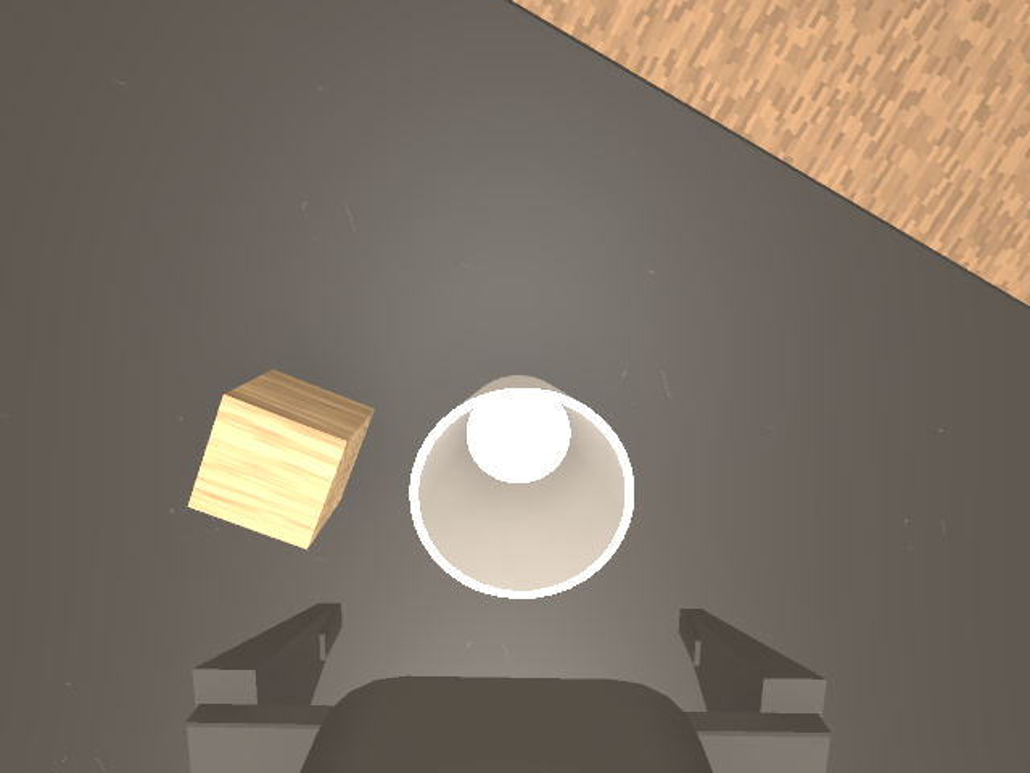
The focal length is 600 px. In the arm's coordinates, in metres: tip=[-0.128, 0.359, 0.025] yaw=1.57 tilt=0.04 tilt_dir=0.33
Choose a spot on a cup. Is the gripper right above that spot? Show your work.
Cup: pixel (522, 490)
Where the gripper would land: (509, 472)
Offset right in the image ≈ 0.006 m
Offset up in the image ≈ -0.006 m
Image right, in the arm's axes = (cos(yaw), sin(yaw)) = (cos(1.57), sin(1.57)) = (0.001, 1.000)
Image up, in the arm's axes = (-sin(yaw), cos(yaw)) = (-1.000, 0.001)
Move = offset right × image right + offset up × image up = 0.006 × (0.001, 1.000) + (-0.006) × (-1.000, 0.001) = (0.006, 0.006) m
Target = tip + move = (-0.128, 0.359) + (0.006, 0.006) = (-0.122, 0.365) m
Length of the move = √(0.006² + 0.006²) = 0.008 m
Lined up (within 0.02 m)? 0.008 < 0.02, so yes
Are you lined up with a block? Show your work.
Block: pixel (280, 456)
Where the gripper would land: (509, 472)
Offset right in the image ≈ -0.088 m
Offset up in the image ≈ 0.023 m
Image right, in the arm's axes = (cos(yaw), sin(yaw)) = (cos(1.57), sin(1.57)) = (0.001, 1.000)
Image up, in the arm's axes = (-sin(yaw), cos(yaw)) = (-1.000, 0.001)
Move = offset right × image right + offset up × image up = -0.088 × (0.001, 1.000) + 0.023 × (-1.000, 0.001) = (-0.023, -0.088) m
Target = tip + move = (-0.128, 0.359) + (-0.023, -0.088) = (-0.151, 0.271) m
Length of the move = √((-0.023)² + (-0.088)²) = 0.091 m
Lined up (within 0.02 m)? 0.091 ≥ 0.02, so no
